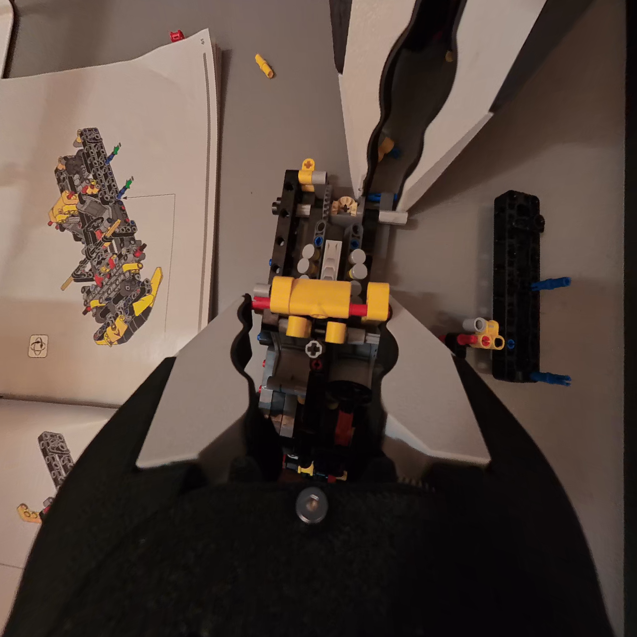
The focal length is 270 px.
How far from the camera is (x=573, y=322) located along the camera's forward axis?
15.1 cm

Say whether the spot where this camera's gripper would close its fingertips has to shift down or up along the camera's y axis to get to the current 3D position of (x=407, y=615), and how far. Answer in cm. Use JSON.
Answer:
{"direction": "down", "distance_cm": 5.7}

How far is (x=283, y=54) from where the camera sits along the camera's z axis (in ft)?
0.616

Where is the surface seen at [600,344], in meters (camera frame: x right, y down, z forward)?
(0.156, 0.014, 0.148)

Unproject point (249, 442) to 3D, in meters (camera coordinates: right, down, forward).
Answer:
(-0.019, 0.034, 0.073)

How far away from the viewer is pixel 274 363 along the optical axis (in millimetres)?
142

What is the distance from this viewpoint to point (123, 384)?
0.182 m

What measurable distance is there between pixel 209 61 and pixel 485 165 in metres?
0.198

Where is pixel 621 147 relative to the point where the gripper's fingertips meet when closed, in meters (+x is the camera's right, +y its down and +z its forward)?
(0.174, -0.084, 0.001)

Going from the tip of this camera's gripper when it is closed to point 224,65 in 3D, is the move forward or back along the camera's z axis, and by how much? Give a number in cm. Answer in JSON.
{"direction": "forward", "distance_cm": 4.1}

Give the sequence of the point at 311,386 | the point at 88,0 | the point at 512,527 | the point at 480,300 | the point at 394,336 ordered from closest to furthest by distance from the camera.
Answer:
the point at 512,527 < the point at 394,336 < the point at 311,386 < the point at 480,300 < the point at 88,0

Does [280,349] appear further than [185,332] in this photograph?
No

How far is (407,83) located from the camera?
17.4 centimetres

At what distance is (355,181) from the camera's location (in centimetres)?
15.4

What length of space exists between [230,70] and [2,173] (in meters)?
0.199

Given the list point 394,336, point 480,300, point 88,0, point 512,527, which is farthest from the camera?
point 88,0

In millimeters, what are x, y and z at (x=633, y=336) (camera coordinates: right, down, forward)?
(168, 10, 142)

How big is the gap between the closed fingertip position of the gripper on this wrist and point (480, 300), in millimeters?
97

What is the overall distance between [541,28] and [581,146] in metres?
0.099

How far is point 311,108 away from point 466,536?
0.748ft

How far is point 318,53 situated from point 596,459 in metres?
0.302

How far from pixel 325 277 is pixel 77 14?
31.4 centimetres

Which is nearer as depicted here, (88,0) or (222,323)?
(222,323)

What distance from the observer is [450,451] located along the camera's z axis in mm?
62

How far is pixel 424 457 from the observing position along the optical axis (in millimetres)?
63

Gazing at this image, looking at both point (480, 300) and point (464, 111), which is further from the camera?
point (480, 300)

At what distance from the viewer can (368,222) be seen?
0.156 meters
